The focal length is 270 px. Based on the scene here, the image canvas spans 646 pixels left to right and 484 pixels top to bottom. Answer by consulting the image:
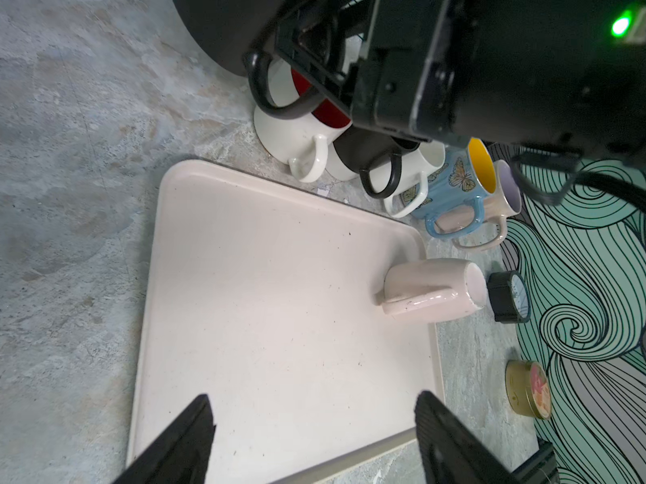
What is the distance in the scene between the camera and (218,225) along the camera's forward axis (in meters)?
0.25

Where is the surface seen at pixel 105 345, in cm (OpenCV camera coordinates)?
(-15.3, 6.8, 18.3)

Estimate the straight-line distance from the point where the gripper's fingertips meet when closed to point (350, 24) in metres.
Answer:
0.16

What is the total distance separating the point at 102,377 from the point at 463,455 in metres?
0.22

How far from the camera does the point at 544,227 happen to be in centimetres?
68.5

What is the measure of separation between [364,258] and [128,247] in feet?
0.85

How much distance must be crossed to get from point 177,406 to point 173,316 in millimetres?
63

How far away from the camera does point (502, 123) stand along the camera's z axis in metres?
0.10

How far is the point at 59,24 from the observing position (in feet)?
0.69

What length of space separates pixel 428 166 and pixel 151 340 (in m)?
0.35

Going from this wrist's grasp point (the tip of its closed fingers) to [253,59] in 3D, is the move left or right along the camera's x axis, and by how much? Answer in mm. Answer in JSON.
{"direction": "left", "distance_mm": 38}

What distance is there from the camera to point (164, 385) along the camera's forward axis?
7.74 inches

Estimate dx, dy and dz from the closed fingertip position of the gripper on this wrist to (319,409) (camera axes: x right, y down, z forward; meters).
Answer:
(0.001, 0.106, 0.180)

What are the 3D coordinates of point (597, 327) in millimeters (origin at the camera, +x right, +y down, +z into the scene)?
(581, 171, 593)

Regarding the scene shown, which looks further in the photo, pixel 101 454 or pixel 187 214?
pixel 187 214

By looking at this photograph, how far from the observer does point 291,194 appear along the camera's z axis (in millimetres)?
307

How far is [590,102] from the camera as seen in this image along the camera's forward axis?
0.263 ft

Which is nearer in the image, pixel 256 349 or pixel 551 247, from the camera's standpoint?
pixel 256 349

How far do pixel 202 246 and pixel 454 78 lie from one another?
0.21 meters

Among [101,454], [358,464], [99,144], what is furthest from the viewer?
[358,464]

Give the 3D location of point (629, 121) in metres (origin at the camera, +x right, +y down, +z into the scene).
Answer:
(0.083, -0.030, 0.078)

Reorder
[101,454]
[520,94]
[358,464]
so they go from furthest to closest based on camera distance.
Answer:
1. [358,464]
2. [101,454]
3. [520,94]

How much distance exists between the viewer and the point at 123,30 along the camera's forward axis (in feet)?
0.79

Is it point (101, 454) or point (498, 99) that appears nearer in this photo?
point (498, 99)

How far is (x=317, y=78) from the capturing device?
137 mm

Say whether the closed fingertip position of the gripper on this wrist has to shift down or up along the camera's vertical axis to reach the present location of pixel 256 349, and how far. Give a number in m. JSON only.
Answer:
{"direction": "down", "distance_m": 0.040}

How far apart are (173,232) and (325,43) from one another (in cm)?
17.5
